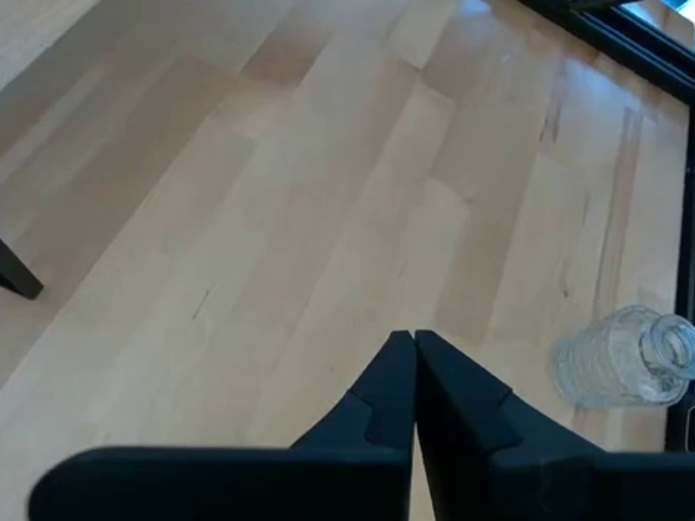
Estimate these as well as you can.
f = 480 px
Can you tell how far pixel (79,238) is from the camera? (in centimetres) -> I'd estimate 33.0 centimetres.
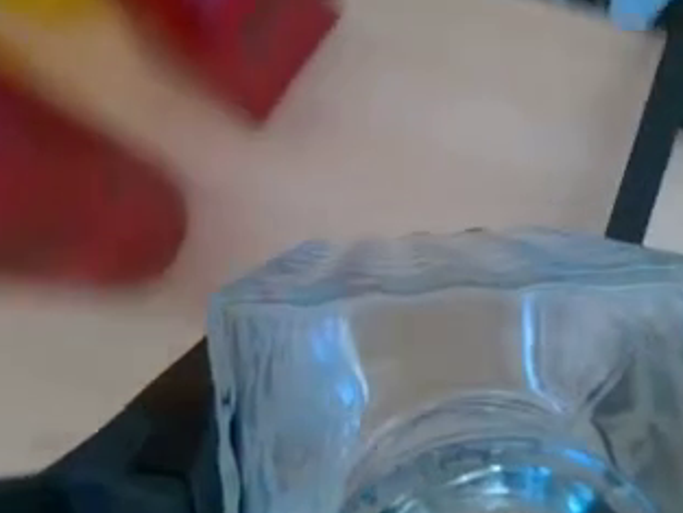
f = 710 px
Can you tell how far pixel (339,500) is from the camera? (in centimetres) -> I'd estimate 7.6 centimetres.
